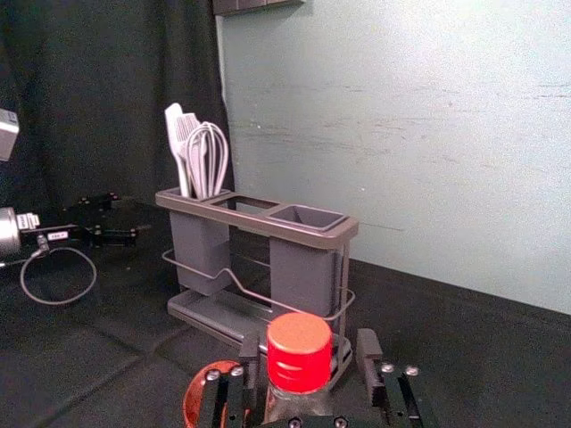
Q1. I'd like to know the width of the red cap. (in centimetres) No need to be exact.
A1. 3

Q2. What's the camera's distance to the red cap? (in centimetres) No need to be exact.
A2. 14

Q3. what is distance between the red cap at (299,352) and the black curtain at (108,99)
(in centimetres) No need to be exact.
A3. 89

